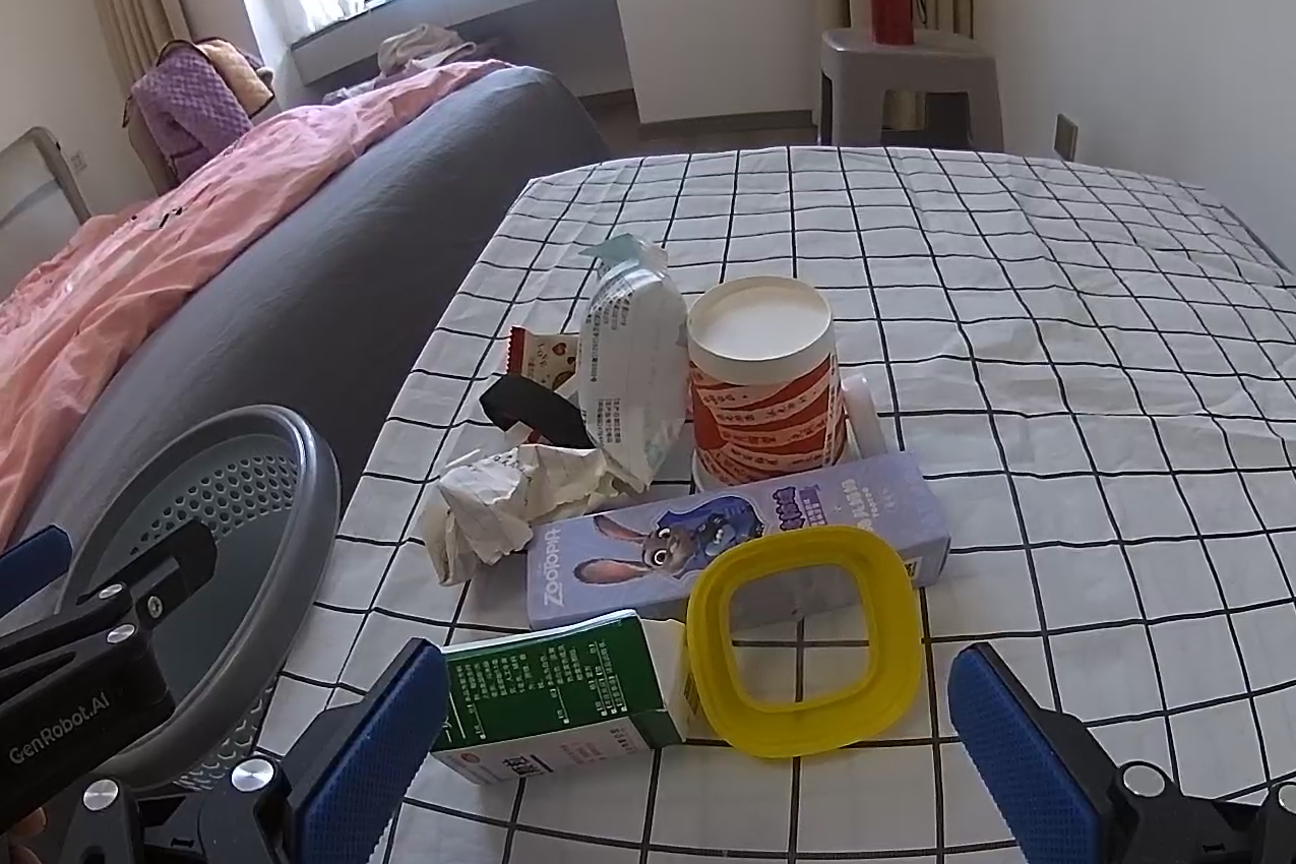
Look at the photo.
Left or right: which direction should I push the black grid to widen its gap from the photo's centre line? Right.
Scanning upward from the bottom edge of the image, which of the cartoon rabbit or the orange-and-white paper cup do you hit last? The orange-and-white paper cup.
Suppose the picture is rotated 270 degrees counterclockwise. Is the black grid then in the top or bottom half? Bottom.
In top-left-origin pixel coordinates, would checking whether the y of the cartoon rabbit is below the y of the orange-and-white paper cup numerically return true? No.
